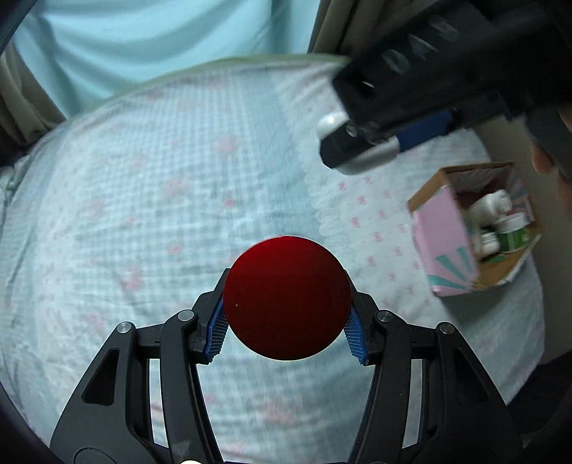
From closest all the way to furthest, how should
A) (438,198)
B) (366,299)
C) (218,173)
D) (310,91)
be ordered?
(366,299), (438,198), (218,173), (310,91)

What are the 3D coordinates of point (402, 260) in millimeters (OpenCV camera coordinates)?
(189, 62, 316)

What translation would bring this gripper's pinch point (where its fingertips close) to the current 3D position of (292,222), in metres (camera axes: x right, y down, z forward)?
(0.010, -0.033, 0.200)

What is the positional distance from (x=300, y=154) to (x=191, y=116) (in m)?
0.27

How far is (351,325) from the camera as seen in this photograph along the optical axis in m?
0.08

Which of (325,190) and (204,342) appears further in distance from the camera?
(325,190)

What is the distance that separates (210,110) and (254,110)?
0.10 meters

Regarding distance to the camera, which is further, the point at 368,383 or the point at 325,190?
the point at 325,190

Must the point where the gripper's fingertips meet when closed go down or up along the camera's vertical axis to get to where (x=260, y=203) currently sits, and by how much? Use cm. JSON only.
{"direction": "up", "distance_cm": 6.3}

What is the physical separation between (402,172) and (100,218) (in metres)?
0.59

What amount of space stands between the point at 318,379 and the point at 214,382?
136 mm

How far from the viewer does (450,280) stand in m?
0.27

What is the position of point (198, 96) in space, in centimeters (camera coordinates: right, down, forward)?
(-21.9, -31.3, 45.5)

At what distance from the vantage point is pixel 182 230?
12.23 inches

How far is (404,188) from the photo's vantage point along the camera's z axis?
0.38 metres

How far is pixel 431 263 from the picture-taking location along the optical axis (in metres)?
0.31

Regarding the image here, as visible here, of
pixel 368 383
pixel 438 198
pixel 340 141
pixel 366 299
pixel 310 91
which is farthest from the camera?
pixel 310 91

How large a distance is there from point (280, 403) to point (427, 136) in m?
0.33

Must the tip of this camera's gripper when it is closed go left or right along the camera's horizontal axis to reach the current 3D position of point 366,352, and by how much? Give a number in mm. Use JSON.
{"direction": "right", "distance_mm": 28}

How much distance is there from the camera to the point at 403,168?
40.1cm

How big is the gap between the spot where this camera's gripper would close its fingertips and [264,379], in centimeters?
19.6

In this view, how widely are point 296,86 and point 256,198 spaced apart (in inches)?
14.05

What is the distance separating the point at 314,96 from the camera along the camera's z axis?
0.48 meters

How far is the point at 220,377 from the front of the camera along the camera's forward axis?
0.22 m

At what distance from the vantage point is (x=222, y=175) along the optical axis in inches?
14.16

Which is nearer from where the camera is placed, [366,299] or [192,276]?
[366,299]

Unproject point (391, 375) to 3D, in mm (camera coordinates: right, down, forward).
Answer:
(31, 45, 47)
